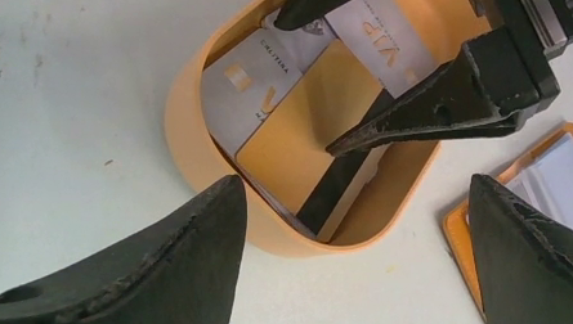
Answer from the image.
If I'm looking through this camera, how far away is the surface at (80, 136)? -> 0.213 m.
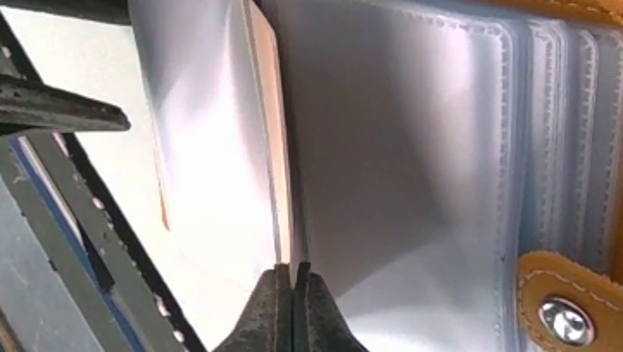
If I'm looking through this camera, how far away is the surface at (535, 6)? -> 0.115 m.
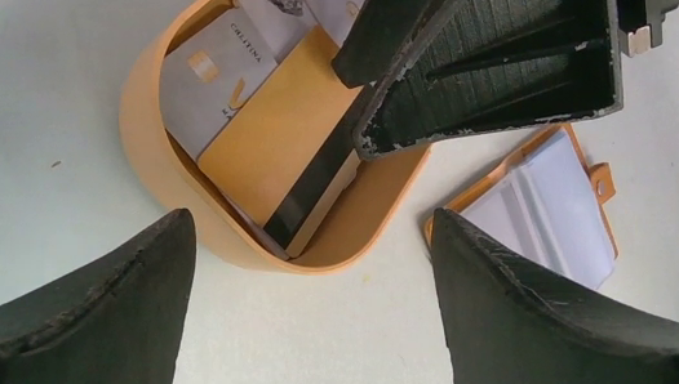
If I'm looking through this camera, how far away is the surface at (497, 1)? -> 0.156 m.
